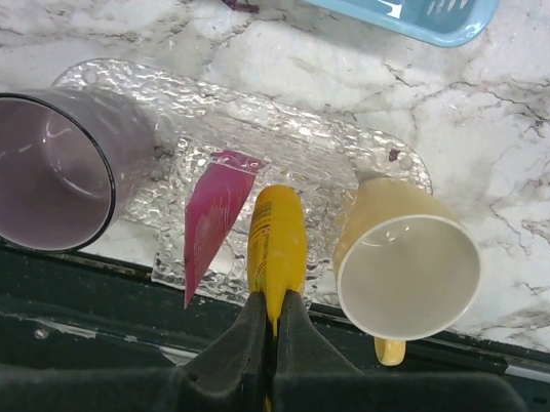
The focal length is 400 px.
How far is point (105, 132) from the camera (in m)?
0.216
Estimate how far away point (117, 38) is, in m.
0.264
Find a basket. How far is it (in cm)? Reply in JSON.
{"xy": [441, 23], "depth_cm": 20.5}
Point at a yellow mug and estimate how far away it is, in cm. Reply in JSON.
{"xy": [407, 263], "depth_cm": 29.0}
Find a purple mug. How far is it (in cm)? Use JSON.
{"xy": [59, 159], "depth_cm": 28.6}
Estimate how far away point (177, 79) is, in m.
0.274
